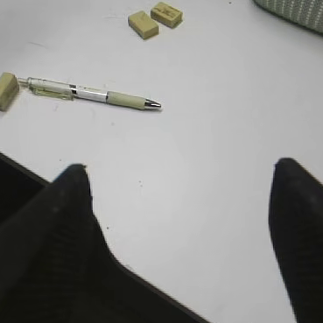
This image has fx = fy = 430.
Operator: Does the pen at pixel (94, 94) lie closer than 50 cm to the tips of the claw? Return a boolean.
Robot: true
